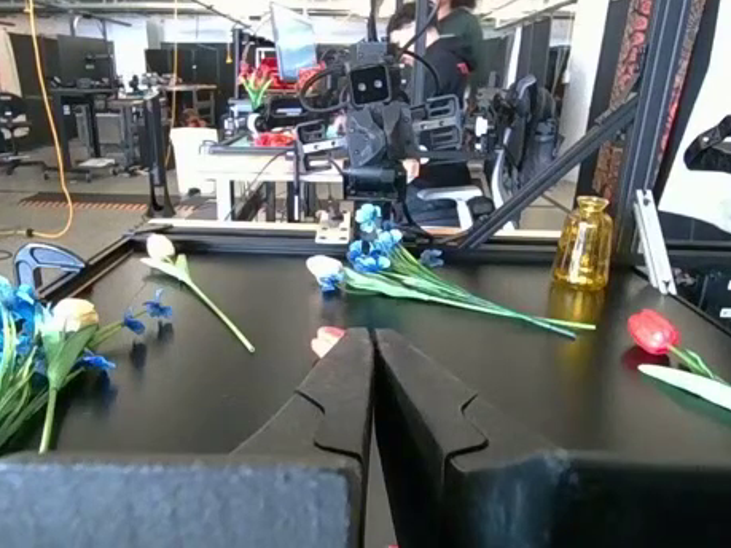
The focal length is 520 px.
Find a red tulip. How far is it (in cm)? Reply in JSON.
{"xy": [655, 335], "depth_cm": 48.2}
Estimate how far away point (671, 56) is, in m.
0.648
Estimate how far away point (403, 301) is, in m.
0.604
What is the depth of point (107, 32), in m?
4.858
